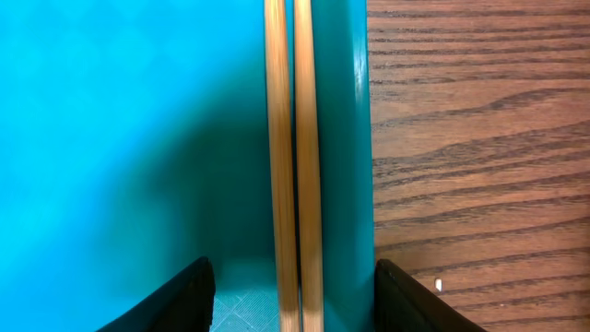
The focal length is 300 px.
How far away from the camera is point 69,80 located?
0.097 metres

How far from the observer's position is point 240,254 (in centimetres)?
10.0

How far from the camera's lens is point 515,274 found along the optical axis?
4.19 inches

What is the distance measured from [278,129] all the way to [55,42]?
78mm

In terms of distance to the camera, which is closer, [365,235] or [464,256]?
[365,235]

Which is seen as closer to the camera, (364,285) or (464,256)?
(364,285)

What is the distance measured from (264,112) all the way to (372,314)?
0.069m

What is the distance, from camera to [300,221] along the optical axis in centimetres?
9.2

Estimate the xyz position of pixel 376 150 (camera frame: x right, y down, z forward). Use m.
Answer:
(0.029, -0.005, 0.103)

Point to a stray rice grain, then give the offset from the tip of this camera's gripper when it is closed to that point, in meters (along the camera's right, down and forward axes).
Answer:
(438, 285), offset (0.053, 0.009, 0.012)

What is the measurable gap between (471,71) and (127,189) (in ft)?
0.404

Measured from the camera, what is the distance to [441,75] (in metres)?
0.101

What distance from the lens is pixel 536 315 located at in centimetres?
10.8

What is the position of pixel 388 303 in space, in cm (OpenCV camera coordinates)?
(2.6, 3.8, 8.0)

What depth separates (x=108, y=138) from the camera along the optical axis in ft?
0.325

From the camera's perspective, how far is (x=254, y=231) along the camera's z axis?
0.324 ft

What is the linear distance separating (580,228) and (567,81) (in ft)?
0.170
